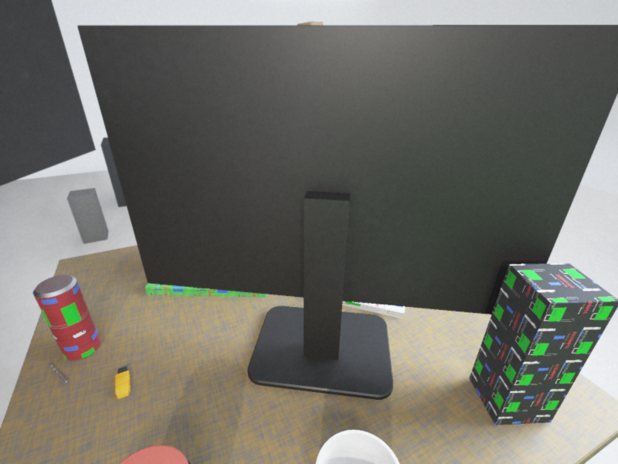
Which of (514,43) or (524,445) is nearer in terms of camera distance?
(514,43)

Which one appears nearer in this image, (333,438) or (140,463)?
(140,463)

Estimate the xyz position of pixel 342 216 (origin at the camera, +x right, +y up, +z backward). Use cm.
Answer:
(4.1, 1.9, -40.1)

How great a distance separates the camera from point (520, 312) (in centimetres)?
38.5

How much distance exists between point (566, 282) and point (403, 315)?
0.28 meters

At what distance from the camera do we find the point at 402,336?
22.66 inches

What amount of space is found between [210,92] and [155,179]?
142 mm

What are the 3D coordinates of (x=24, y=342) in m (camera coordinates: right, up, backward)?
(-1.440, -0.557, -1.666)

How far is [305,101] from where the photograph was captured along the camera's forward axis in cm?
37.0

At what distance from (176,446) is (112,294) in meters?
0.38

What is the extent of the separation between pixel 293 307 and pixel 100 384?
0.32 m

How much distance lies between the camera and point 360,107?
14.39 inches

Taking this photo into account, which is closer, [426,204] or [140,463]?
[140,463]

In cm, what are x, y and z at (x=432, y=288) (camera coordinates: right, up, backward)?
(17.5, -8.0, -46.4)

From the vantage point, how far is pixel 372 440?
34.8 centimetres

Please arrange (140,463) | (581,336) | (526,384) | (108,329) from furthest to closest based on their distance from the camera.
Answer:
(108,329) > (526,384) > (581,336) > (140,463)

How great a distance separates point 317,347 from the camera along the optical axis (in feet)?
1.68

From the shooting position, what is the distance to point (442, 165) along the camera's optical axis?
0.38 meters

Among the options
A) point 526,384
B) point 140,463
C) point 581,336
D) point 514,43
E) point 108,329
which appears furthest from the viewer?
point 108,329

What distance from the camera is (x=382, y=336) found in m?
0.56

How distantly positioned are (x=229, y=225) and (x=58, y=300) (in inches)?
10.58

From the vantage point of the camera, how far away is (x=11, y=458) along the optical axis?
397 millimetres

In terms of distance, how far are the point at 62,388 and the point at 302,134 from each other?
1.641 feet
